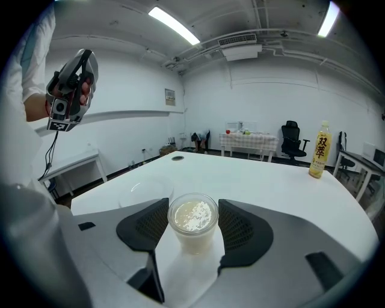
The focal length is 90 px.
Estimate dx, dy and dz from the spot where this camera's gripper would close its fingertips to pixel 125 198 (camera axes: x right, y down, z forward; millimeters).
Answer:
(-188, 72, 104)

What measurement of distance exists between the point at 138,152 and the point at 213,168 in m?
2.42

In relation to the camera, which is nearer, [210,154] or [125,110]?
[125,110]

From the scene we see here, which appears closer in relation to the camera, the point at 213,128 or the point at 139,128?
the point at 139,128

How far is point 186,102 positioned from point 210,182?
3.49 m

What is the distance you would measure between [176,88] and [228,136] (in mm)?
2581

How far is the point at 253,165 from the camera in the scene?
1.101 ft

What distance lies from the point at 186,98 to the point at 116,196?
3.58m

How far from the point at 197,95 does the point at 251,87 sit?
1708 mm

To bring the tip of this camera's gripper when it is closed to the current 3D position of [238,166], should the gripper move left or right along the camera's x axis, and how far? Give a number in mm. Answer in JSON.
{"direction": "right", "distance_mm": 190}

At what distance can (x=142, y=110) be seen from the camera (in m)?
2.02

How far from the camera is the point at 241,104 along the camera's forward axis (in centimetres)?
218.1

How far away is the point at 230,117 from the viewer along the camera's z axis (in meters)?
2.46

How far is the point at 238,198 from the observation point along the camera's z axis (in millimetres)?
199

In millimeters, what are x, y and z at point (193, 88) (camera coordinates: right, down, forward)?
(-12, -2313, 2768)

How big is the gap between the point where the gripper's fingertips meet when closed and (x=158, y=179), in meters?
0.23

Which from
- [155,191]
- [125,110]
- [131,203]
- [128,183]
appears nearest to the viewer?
[131,203]

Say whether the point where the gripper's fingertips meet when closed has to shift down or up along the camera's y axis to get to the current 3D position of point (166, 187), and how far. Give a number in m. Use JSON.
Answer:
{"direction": "down", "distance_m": 0.043}

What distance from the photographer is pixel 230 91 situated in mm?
2211

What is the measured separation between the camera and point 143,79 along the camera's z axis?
178.5 centimetres

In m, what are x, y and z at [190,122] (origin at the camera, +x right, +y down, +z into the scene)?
(-0.079, -1.176, 3.251)

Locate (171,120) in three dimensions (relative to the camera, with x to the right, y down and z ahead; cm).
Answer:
(-74.1, -115.2, 290.8)

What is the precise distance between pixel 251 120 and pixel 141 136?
304.1 centimetres

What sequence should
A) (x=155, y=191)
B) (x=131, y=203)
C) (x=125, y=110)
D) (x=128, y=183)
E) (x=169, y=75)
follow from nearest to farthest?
(x=131, y=203)
(x=155, y=191)
(x=128, y=183)
(x=125, y=110)
(x=169, y=75)

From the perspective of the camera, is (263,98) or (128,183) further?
(263,98)

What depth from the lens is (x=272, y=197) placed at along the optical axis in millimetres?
178

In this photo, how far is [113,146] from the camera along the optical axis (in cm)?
167.7
